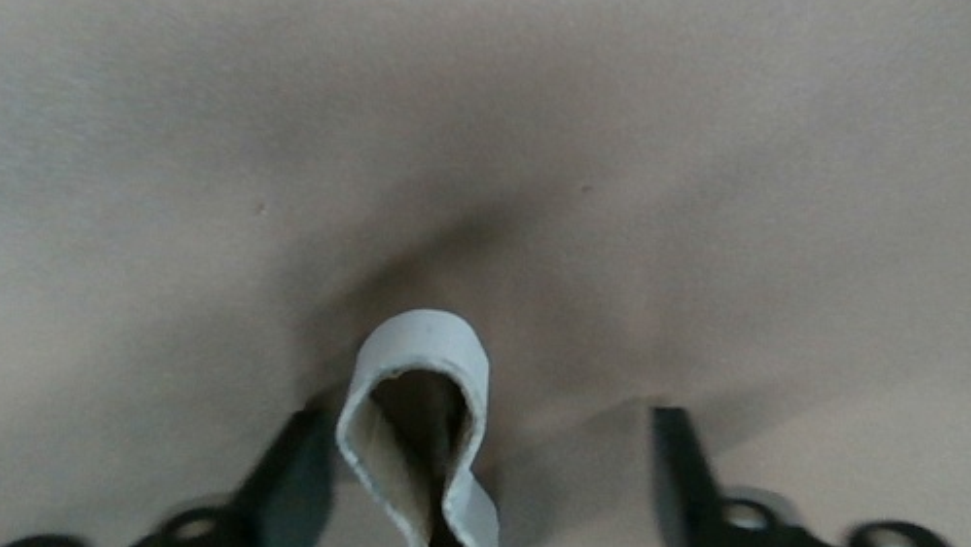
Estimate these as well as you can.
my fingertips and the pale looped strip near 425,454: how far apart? Something like 1.7 cm.
